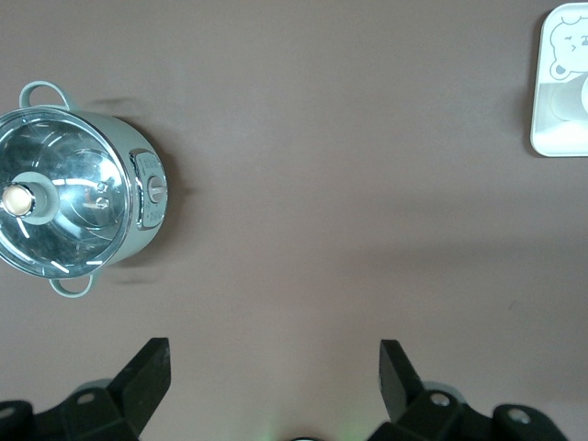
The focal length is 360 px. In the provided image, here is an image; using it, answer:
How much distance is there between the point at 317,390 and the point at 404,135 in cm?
48.6

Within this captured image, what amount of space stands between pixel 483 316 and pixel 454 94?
1.250 ft

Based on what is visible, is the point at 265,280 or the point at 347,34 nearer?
the point at 347,34

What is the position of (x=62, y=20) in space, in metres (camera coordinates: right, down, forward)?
(-0.386, -0.335, 0.580)

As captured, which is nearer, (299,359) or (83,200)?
(83,200)

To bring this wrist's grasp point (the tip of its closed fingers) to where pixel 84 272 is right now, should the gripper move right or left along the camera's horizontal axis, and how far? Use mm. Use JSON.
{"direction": "left", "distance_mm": 295}

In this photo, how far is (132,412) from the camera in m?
0.120

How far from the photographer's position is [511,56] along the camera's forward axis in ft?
1.792

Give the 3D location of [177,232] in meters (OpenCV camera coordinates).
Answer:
(-0.211, 0.015, 0.631)

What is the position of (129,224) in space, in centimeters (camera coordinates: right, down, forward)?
(-23.6, 0.0, 50.0)

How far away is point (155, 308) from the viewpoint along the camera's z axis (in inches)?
25.97

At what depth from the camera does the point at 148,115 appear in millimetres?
598

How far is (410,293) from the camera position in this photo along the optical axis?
2.039ft

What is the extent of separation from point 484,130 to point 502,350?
1.268 feet

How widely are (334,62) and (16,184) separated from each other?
476mm

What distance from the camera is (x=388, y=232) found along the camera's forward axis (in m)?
0.606

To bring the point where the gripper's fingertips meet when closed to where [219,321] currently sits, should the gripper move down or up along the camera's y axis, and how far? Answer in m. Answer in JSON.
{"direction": "down", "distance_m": 0.116}

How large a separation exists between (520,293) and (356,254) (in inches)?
11.47

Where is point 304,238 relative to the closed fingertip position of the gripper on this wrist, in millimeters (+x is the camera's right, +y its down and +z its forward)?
(23, -38, 453)

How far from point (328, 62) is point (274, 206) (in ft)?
0.812

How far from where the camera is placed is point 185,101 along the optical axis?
0.590 metres

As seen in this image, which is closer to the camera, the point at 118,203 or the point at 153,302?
the point at 118,203

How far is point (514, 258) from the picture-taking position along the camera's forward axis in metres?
0.600

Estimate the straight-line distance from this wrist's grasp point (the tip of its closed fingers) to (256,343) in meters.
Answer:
0.522

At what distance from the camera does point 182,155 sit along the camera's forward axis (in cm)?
60.7
